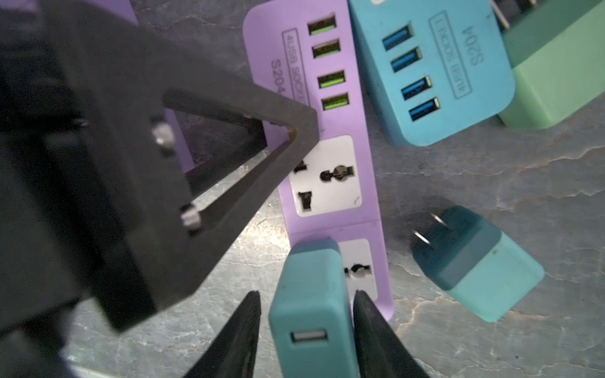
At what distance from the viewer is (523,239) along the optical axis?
0.129 metres

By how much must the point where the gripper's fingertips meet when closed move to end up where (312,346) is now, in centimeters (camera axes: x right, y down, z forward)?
(0.3, -0.1, -2.6)

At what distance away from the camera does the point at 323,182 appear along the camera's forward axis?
0.105m

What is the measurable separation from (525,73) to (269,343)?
0.213 m

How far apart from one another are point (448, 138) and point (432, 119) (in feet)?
0.129

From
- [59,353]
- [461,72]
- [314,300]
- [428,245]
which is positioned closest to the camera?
[59,353]

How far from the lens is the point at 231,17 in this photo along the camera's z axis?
12.6 cm

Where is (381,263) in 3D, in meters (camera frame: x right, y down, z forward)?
(0.039, 0.039, 0.109)

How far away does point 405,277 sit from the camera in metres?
0.141

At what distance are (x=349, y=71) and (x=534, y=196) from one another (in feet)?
0.426

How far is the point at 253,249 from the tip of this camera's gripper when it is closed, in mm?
66

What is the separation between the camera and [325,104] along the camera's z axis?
4.00 inches

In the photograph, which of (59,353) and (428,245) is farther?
(428,245)

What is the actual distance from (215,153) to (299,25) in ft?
0.288

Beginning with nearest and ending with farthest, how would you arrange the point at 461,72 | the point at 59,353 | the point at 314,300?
the point at 59,353 → the point at 314,300 → the point at 461,72

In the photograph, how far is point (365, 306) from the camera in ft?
0.263

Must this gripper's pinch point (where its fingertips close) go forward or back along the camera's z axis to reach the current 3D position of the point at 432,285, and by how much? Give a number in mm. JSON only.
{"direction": "forward", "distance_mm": 45}

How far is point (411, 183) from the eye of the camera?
13.0 centimetres

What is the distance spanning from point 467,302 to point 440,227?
3.8cm

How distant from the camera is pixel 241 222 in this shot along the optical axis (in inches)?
2.88

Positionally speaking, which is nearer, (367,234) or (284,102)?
(284,102)

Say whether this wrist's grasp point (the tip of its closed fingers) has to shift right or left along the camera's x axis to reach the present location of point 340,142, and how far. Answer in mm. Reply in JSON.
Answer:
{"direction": "right", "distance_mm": 18}

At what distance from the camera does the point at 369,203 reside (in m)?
0.104

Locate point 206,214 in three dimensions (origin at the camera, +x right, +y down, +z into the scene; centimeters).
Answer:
(-3.4, 1.0, 7.2)

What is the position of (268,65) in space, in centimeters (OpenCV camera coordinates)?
(-1.7, -5.1, 9.9)

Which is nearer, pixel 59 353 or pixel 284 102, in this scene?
pixel 59 353

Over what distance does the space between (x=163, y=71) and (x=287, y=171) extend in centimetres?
5.1
